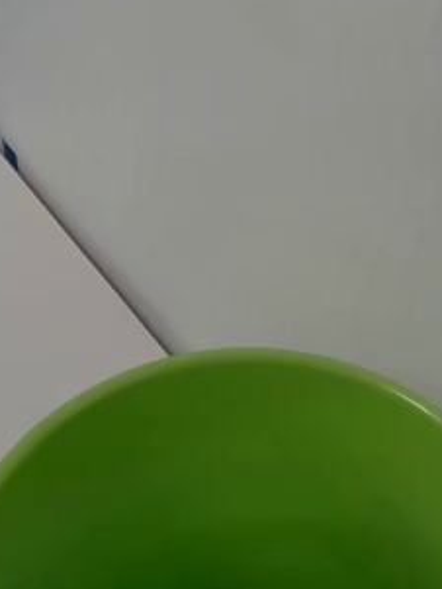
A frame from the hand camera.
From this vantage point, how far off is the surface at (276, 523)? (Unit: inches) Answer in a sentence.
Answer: From the lens, the surface at (276, 523) is about 12.2 inches away.
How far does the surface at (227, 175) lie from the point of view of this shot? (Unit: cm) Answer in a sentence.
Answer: Along the camera's viewing axis, the surface at (227, 175) is 38.6 centimetres out.
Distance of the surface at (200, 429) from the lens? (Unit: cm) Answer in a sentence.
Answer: The surface at (200, 429) sits 26.9 centimetres from the camera.
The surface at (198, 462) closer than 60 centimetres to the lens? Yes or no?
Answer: Yes
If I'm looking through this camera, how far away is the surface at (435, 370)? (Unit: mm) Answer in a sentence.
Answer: From the viewpoint of this photo, the surface at (435, 370) is 319 millimetres away.
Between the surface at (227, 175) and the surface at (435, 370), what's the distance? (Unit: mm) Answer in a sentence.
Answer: The actual distance between the surface at (227, 175) and the surface at (435, 370) is close to 142 millimetres.
